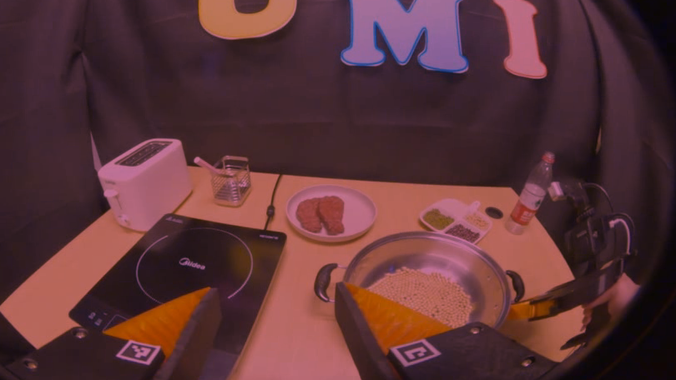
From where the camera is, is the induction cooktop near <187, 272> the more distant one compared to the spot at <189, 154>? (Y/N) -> N
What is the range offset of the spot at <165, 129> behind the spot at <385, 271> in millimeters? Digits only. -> 280
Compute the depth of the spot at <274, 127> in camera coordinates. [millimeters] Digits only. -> 760
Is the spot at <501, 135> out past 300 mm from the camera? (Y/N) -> Y
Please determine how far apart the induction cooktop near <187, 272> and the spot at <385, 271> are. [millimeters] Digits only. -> 349
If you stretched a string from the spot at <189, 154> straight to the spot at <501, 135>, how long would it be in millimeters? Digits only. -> 1079
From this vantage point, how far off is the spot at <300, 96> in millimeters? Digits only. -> 712
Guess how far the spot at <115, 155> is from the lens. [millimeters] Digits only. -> 796
